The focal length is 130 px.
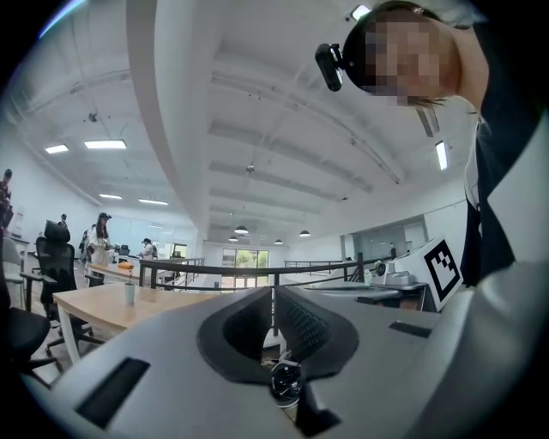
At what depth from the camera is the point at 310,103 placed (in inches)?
65.06

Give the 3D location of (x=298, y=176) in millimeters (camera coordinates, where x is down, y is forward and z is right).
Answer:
(-1461, 4168, 813)

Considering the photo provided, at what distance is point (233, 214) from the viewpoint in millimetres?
6489

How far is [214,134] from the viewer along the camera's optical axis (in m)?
2.320

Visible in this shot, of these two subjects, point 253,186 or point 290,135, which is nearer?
point 290,135

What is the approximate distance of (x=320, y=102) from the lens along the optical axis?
1626 millimetres

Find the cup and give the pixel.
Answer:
[129,295]

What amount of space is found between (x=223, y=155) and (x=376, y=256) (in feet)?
25.100

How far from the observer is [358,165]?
3.272 m

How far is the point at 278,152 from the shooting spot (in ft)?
9.410

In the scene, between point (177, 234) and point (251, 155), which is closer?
point (251, 155)

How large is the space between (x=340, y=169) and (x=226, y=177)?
3760 millimetres

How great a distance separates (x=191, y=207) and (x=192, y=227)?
3071mm

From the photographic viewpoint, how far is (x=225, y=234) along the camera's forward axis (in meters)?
6.876

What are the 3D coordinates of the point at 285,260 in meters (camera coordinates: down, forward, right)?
(2.220, 6.898, 0.628)

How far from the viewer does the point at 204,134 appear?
2.283m

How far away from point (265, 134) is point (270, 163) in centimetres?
104.3
